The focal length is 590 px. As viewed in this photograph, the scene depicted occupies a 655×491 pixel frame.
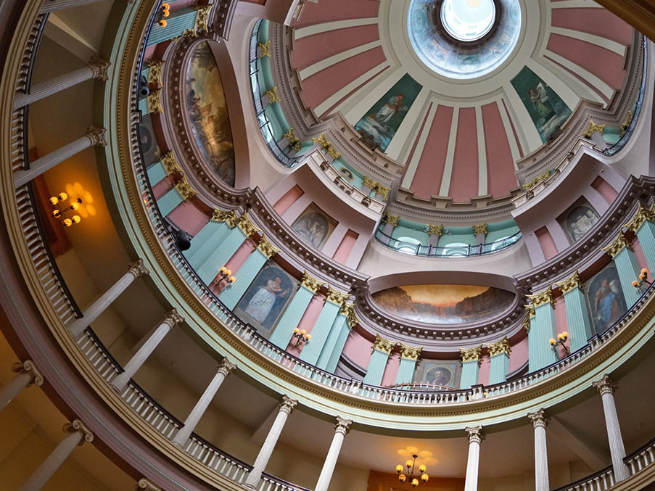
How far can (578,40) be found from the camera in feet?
105

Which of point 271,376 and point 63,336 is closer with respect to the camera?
point 63,336

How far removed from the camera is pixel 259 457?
658 inches

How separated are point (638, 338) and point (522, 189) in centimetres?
1611

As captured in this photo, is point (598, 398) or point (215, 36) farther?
point (215, 36)

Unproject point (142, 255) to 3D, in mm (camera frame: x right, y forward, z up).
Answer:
(-5596, 18288, -301)

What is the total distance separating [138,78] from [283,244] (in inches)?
402

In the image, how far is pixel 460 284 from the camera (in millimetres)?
27727

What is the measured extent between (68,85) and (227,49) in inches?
442

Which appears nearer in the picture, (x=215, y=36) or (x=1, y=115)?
(x=1, y=115)

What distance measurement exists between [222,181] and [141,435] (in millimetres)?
11969

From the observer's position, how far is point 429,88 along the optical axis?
120 ft

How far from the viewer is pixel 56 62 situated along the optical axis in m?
15.9

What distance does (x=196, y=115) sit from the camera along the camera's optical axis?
79.7 ft

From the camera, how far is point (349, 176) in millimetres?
31167

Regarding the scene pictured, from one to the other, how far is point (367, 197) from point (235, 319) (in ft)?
39.3

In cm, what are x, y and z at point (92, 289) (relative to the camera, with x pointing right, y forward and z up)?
(-760, 1966, -140)

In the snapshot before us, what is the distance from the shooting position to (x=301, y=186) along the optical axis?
28630 mm

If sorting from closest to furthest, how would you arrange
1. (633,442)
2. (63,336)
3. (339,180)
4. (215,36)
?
1. (63,336)
2. (633,442)
3. (215,36)
4. (339,180)

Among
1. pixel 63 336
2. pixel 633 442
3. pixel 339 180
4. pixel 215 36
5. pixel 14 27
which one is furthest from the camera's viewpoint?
pixel 339 180

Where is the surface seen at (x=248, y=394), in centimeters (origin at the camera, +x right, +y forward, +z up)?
(-260, 1981, -495)

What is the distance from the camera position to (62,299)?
15313 mm

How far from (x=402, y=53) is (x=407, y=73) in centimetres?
127
